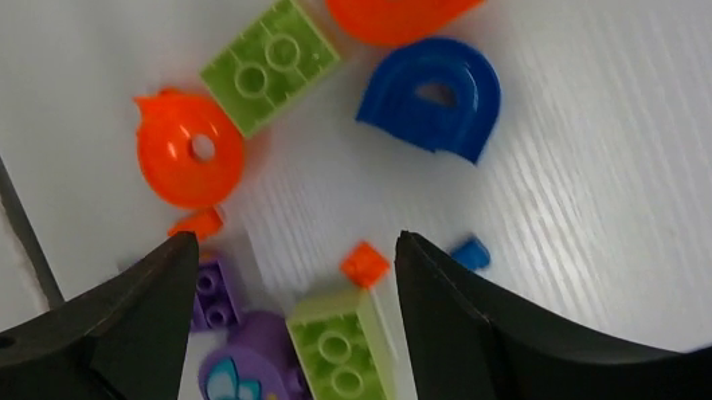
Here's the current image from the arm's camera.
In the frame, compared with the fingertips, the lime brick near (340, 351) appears lower.
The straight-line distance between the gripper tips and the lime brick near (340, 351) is 85 millimeters.
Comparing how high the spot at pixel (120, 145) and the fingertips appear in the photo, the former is higher.
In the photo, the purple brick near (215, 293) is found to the left of the gripper.
